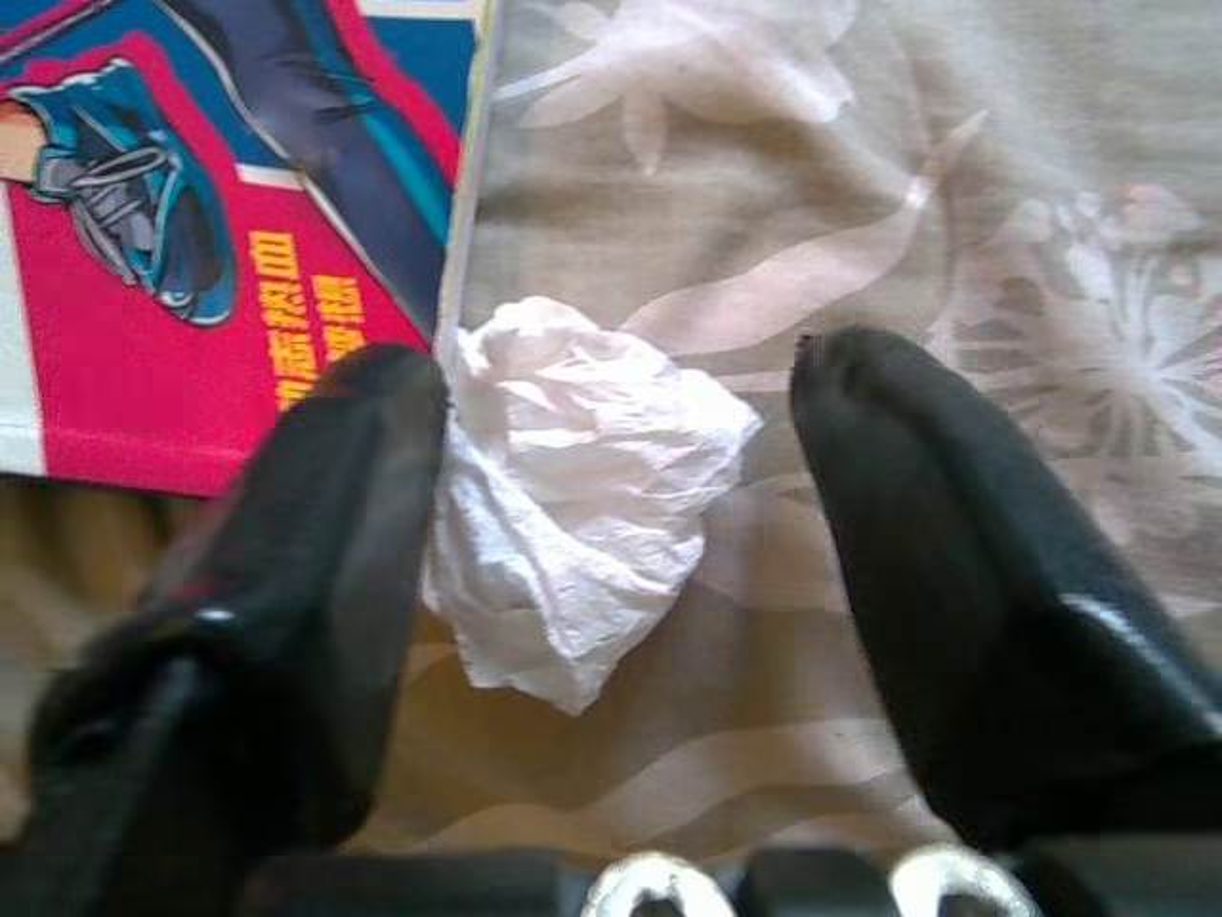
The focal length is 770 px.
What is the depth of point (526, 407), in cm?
10.0
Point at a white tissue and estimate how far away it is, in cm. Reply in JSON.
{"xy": [592, 449], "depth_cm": 9.7}
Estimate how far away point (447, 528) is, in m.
0.10
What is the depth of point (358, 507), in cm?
6.3
